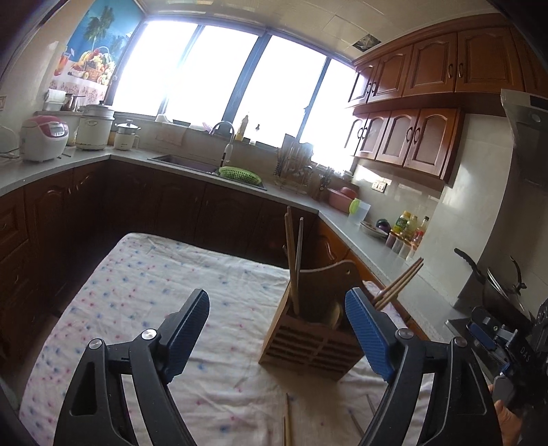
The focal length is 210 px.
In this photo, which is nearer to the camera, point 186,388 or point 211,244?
point 186,388

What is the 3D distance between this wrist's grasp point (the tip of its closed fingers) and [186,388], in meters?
0.20

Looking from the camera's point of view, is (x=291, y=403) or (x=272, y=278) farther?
(x=272, y=278)

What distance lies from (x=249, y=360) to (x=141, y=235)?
0.41 meters

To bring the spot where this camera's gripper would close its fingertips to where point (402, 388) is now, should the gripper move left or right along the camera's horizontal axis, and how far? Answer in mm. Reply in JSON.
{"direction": "right", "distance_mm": 39}

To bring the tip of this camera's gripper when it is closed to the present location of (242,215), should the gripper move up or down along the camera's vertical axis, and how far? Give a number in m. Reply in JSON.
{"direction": "up", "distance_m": 0.121}

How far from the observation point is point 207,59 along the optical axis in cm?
141.4

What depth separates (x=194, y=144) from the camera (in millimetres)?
1524

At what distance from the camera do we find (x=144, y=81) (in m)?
1.27

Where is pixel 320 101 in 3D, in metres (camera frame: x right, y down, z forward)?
(0.376, -1.092, 1.552)

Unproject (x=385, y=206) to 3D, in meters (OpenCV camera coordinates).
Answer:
(0.895, -0.203, 1.589)

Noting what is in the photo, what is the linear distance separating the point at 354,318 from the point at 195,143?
1.74m

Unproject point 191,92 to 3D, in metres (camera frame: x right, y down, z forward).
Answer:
(-0.752, -1.240, 1.516)

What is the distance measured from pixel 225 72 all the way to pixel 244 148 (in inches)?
31.35

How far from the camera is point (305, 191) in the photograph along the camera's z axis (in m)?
1.70

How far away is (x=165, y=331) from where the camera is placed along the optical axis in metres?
0.07

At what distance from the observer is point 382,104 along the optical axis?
130.7cm

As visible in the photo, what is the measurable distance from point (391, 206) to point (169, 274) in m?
1.65

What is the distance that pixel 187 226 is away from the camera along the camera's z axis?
1194 millimetres

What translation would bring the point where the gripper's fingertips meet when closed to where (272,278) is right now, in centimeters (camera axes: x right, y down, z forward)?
(-0.9, 7.8, 38.2)

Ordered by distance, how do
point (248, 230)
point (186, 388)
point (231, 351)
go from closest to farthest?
point (186, 388), point (231, 351), point (248, 230)

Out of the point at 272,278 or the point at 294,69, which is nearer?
the point at 272,278

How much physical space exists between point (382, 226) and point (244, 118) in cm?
136.0

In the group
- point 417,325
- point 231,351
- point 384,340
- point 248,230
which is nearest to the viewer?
point 384,340

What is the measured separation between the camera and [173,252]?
47.3 cm

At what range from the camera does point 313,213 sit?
1253 mm

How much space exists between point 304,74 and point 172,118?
48.18 inches
